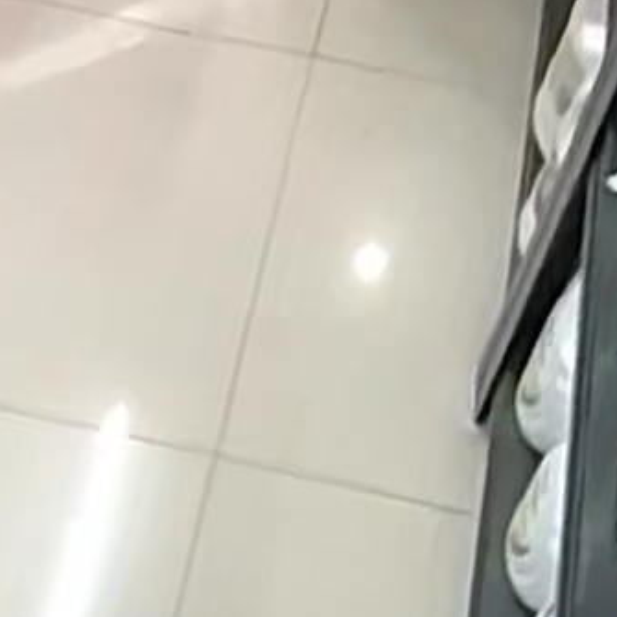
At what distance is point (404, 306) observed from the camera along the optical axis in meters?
2.241

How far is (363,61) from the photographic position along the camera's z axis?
197.3 cm

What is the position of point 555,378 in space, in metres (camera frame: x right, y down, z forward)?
(0.232, 0.065, 1.373)

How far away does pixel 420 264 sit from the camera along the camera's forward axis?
7.167 ft

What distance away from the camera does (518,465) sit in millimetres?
1479

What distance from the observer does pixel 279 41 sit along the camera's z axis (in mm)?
1971

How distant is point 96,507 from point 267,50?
2.307 feet

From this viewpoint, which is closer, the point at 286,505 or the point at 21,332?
the point at 286,505

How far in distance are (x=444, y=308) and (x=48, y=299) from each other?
2.029 ft

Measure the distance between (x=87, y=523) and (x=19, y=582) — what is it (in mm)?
118

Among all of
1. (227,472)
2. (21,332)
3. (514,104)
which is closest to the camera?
(227,472)

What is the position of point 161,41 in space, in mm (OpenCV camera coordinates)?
(-206, -374, 1969)

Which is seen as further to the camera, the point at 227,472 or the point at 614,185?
the point at 227,472

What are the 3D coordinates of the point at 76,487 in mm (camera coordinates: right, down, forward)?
(-260, 200, 1602)

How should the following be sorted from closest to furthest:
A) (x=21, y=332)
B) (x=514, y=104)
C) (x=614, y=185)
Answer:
1. (x=614, y=185)
2. (x=514, y=104)
3. (x=21, y=332)

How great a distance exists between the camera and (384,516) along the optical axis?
1.530 m

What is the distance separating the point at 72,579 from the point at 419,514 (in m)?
0.414

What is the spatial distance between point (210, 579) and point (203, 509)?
84 mm

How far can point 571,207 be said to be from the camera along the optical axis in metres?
1.324

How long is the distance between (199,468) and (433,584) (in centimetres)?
27.7

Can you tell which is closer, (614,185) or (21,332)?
(614,185)

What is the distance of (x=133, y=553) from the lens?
1.621 metres

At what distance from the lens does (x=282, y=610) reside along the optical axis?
5.234 feet
